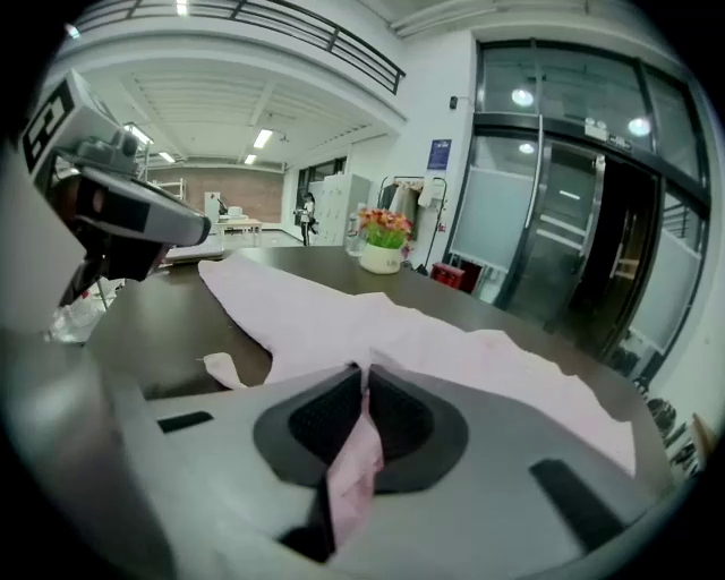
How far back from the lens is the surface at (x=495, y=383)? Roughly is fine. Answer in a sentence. The distance between the lens and the surface at (x=495, y=383) is 7 inches.
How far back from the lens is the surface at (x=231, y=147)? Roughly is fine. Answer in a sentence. The distance between the lens and the surface at (x=231, y=147) is 133 inches.
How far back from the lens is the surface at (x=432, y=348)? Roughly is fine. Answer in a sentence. The distance between the lens and the surface at (x=432, y=348) is 9 inches.
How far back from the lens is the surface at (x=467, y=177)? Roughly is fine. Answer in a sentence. The distance between the lens and the surface at (x=467, y=177) is 76 inches.
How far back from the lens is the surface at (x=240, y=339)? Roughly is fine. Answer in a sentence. The distance between the lens and the surface at (x=240, y=339) is 7 inches.
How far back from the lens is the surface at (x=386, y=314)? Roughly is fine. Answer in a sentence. The distance between the lens and the surface at (x=386, y=314) is 11 inches.
